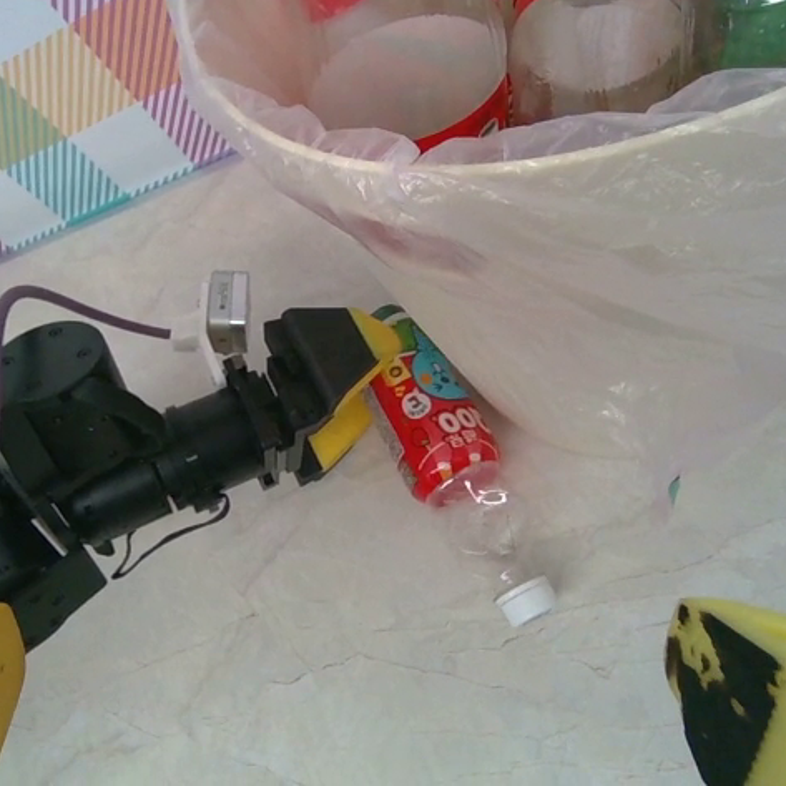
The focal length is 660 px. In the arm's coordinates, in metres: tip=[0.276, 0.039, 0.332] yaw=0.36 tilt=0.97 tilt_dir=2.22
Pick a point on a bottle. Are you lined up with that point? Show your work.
Bottle: at (411, 62)
Spot straight below the gripper: (566, 683)
Offset right in the image ≈ 0.001 m
Offset up in the image ≈ 0.207 m
Image right, in the arm's axes = (cos(yaw), sin(yaw)) = (cos(0.36), sin(0.36)) = (0.936, 0.352)
Image up, in the arm's axes = (-sin(yaw), cos(yaw)) = (-0.352, 0.936)
Move = offset right × image right + offset up × image up = 0.001 × (0.936, 0.352) + 0.207 × (-0.352, 0.936) = (-0.072, 0.194) m
Target = tip + move = (0.276, 0.039) + (-0.072, 0.194) = (0.204, 0.233) m
Length of the move = √((-0.072)² + 0.194²) = 0.207 m
Lined up (within 0.02 m)? 0.207 ≥ 0.02, so no
